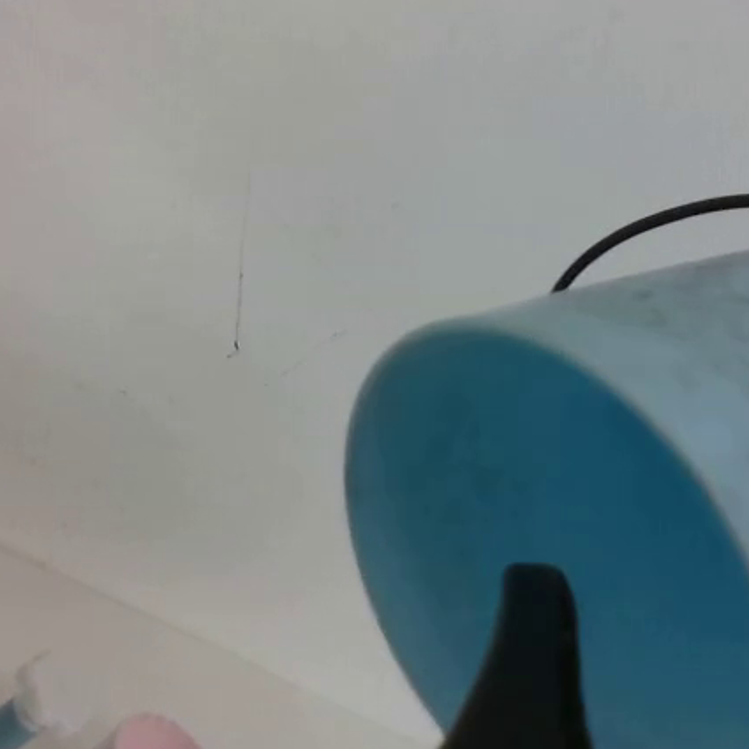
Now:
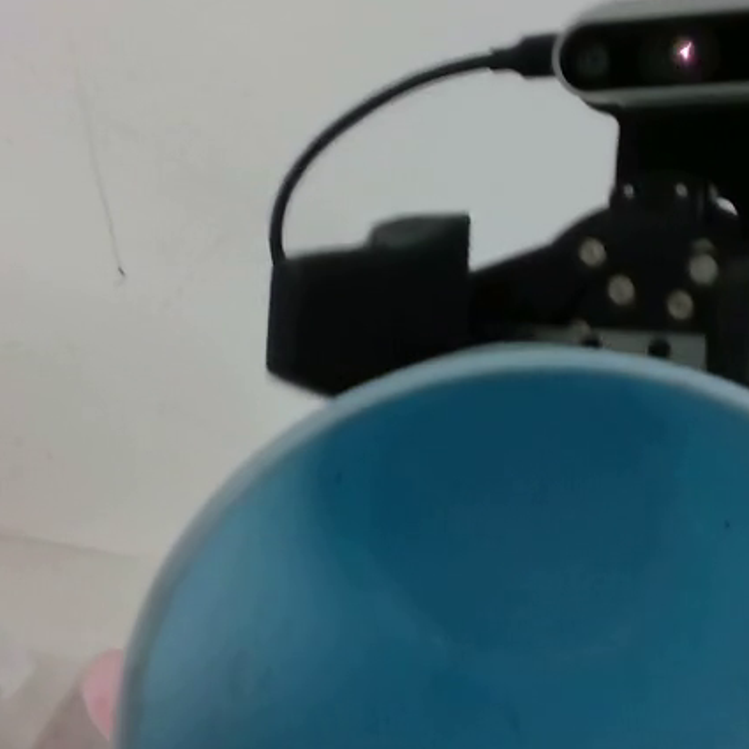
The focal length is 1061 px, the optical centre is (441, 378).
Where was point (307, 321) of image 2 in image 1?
moved
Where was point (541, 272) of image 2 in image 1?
moved
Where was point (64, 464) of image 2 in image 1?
[134, 517]
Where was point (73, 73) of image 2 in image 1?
[244, 159]
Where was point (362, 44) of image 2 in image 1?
[510, 184]
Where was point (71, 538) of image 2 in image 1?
[120, 590]
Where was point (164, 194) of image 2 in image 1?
[296, 283]
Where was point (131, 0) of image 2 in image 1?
[313, 106]
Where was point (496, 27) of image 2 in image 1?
[638, 192]
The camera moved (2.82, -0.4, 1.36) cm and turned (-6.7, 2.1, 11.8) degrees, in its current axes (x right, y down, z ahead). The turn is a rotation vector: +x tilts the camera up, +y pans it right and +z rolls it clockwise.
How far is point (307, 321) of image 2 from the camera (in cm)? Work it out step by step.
Match in image 1: it moved, so can't triangulate
Estimated depth ≈ 19.1 cm
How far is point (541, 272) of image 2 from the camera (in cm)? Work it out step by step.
Match in image 1: it moved, so can't triangulate
Estimated depth ≈ 23.4 cm
